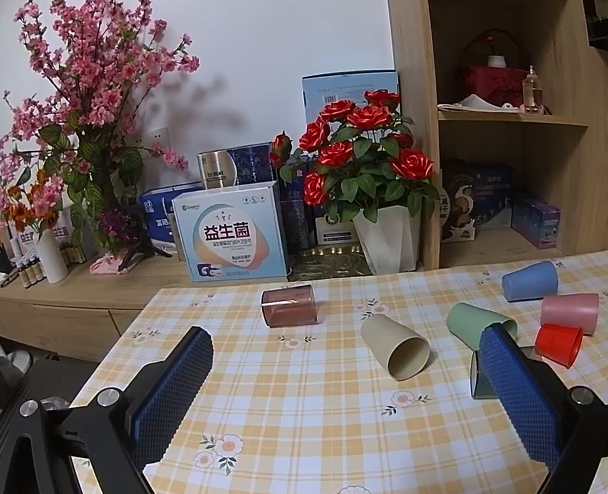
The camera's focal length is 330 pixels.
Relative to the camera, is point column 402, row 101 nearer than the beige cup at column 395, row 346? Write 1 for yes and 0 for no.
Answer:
0
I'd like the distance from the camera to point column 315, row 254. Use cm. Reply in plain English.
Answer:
Point column 315, row 254 lies at roughly 94.8 centimeters from the camera.
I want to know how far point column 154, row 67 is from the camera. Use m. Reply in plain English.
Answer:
The camera sees point column 154, row 67 at a depth of 0.819 meters.
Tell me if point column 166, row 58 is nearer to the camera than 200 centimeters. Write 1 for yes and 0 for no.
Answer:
1
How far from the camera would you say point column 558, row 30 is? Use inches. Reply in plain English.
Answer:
The range from the camera to point column 558, row 30 is 20.6 inches.
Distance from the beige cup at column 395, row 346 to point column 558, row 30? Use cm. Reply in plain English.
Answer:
The Euclidean distance from point column 558, row 30 to the beige cup at column 395, row 346 measures 87.5 centimeters.
